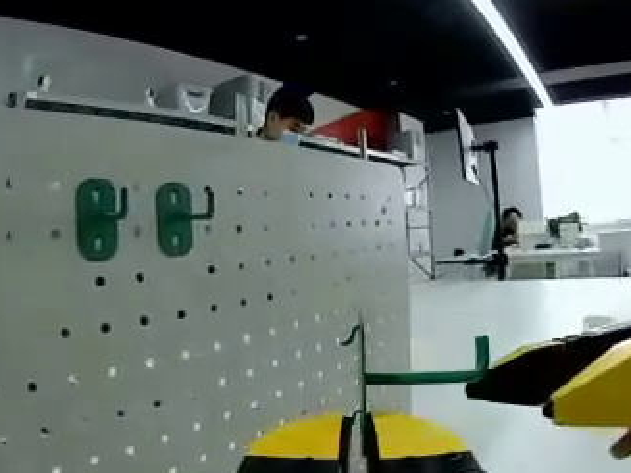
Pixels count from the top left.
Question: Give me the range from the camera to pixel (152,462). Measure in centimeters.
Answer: 21.2

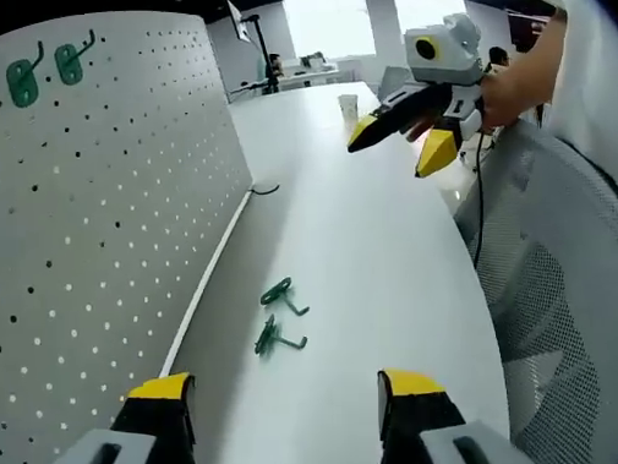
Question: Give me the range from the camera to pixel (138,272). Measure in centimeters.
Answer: 21.1

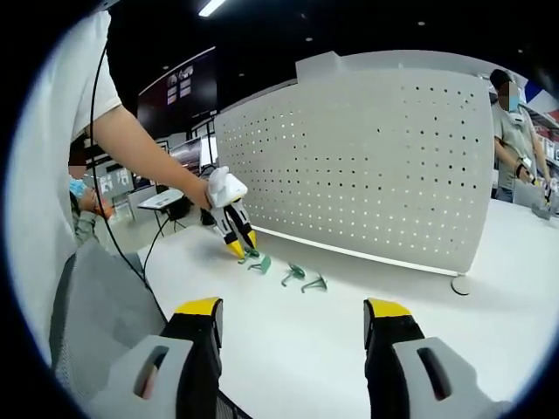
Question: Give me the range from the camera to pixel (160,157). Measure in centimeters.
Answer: 29.4

